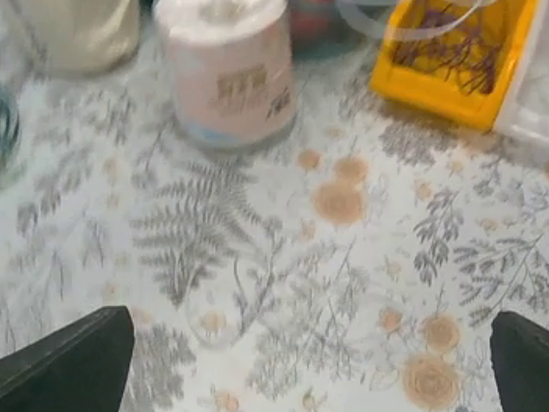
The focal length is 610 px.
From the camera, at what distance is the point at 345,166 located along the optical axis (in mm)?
553

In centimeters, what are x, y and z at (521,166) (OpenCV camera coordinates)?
(23.2, -3.7, 56.2)

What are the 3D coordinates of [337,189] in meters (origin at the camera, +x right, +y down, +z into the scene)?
(0.056, -0.014, 0.536)

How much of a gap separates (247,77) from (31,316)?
0.243 meters

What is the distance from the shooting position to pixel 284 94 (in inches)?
21.31

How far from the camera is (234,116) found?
52.3 centimetres

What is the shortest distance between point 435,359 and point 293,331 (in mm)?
106

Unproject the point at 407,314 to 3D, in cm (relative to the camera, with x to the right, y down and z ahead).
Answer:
(10.2, 8.2, 45.6)

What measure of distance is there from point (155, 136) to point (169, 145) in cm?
1.8

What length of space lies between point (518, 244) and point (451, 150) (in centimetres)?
11.5

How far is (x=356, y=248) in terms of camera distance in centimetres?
49.5

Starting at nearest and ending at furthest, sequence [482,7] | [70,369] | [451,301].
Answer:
1. [70,369]
2. [451,301]
3. [482,7]

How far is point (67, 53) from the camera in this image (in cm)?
58.8

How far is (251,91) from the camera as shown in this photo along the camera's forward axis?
51.0cm

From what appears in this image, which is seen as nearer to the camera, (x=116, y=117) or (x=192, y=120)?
(x=192, y=120)

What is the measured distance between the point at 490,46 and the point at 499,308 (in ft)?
1.004

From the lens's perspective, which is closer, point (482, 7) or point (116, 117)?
point (116, 117)

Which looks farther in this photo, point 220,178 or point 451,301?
point 220,178

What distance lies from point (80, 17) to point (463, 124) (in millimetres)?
369

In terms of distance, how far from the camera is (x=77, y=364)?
0.118m

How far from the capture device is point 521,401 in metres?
0.121

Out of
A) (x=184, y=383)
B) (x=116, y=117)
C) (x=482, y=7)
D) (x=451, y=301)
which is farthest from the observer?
(x=482, y=7)

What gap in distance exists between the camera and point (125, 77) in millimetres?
619
